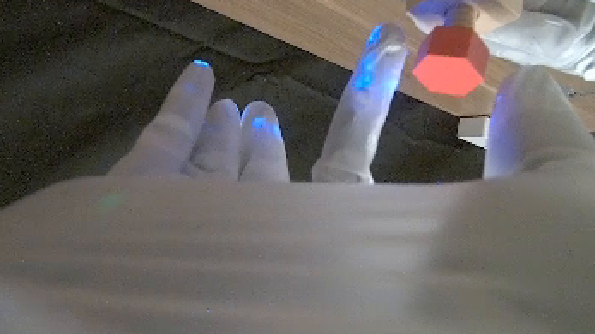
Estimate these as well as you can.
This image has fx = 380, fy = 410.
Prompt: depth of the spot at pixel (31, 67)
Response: Measured from the camera, the spot at pixel (31, 67) is 498 mm away.

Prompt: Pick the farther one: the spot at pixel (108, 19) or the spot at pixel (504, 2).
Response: In this photo, of the spot at pixel (108, 19) and the spot at pixel (504, 2), the more distant one is the spot at pixel (108, 19).

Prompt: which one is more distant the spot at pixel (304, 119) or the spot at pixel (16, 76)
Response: For the spot at pixel (304, 119) versus the spot at pixel (16, 76), the deeper object is the spot at pixel (304, 119).

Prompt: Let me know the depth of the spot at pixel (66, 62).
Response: The photo places the spot at pixel (66, 62) at a depth of 514 mm.

